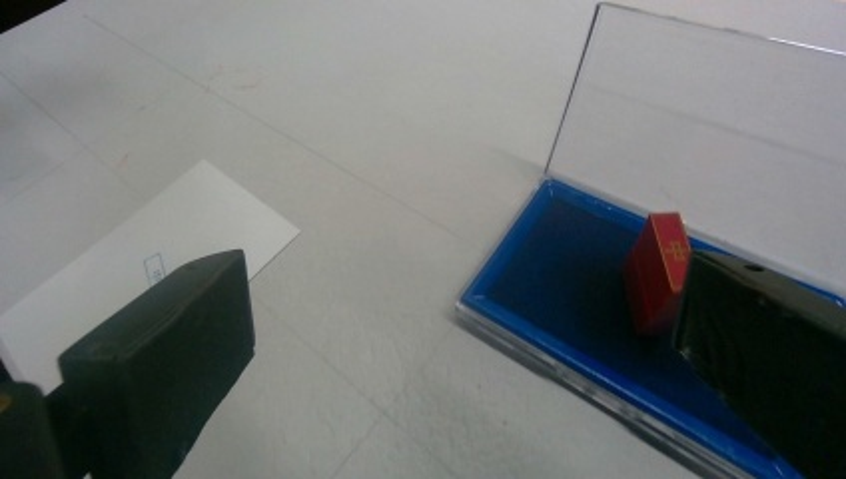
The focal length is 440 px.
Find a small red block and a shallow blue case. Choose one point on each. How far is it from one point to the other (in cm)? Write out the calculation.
Small red block: pixel (659, 272), depth ≈ 15.7 cm
Shallow blue case: pixel (557, 290), depth ≈ 19.2 cm
Gap in the image plane ≈ 2.8 cm
Depth gap = 19.2 - 15.7 = 3.5 cm
Total distance = √(gap in the image plane² + depth gap²) = √(2.8² + 3.5²) = 4.5 cm
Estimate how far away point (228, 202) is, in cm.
26.9
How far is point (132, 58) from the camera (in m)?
0.378
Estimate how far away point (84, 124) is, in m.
0.335
